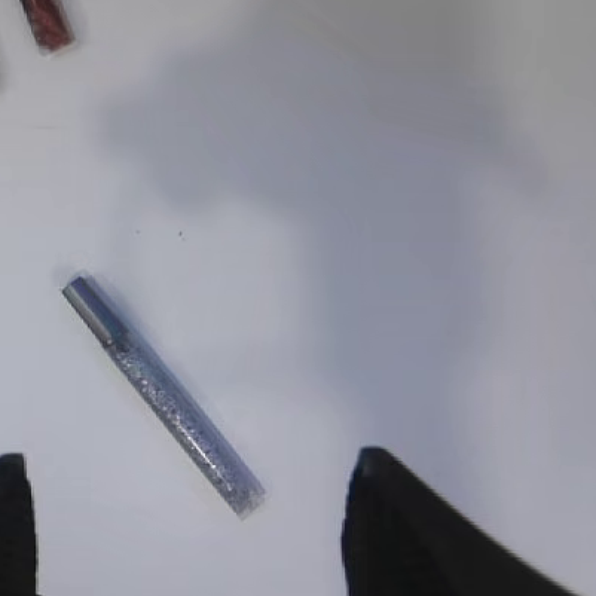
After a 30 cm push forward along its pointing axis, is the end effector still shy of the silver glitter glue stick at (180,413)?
No
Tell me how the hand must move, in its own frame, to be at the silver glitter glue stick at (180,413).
Right 0.1 cm / down 9.7 cm / forward 17.4 cm
